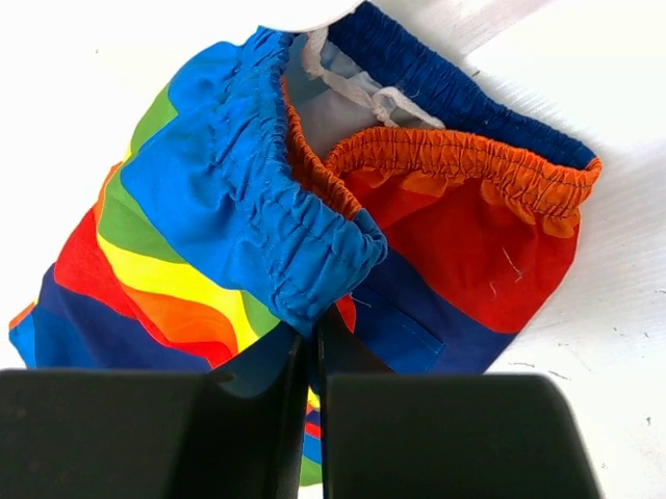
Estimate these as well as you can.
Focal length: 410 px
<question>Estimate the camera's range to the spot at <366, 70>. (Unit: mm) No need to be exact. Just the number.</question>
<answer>208</answer>
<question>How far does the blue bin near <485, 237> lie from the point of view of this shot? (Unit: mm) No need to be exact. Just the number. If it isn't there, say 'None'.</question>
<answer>None</answer>
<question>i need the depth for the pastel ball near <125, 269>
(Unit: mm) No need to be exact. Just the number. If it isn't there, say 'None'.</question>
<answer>None</answer>
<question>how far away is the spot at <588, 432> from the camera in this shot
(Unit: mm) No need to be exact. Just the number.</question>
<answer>264</answer>
